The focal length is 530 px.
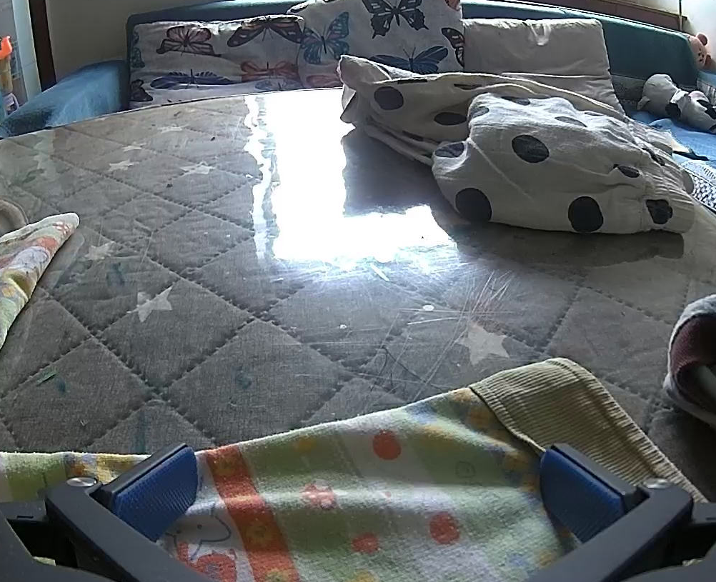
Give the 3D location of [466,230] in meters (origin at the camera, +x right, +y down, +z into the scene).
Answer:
(0.059, -0.034, 0.284)

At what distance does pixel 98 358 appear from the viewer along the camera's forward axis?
7.80 inches

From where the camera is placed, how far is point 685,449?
155mm

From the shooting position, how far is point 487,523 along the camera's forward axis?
0.439 feet

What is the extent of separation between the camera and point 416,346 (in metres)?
0.204

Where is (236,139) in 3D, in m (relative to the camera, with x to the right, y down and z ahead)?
(-0.100, -0.126, 0.419)

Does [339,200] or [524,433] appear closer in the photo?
[524,433]

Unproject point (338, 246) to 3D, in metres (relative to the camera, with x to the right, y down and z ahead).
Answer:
(-0.010, -0.023, 0.269)

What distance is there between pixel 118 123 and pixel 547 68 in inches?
65.42

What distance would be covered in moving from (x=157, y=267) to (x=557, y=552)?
0.220 meters

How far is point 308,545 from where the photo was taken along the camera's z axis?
13.1 cm

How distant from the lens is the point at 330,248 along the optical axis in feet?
0.876

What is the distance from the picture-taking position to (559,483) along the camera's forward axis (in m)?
0.117

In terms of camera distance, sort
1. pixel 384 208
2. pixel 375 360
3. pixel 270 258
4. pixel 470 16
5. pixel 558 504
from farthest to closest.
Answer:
pixel 470 16 > pixel 384 208 > pixel 270 258 > pixel 375 360 > pixel 558 504

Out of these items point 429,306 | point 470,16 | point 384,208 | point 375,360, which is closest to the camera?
point 375,360

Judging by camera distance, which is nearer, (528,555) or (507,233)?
(528,555)

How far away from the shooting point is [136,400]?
179 mm

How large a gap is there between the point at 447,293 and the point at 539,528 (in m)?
0.122

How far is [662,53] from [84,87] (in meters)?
2.208

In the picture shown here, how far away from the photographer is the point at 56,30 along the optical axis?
1.682 m

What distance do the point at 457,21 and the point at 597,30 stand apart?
56.0cm

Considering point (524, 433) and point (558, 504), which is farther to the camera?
point (524, 433)

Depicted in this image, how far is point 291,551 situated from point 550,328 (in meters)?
0.140
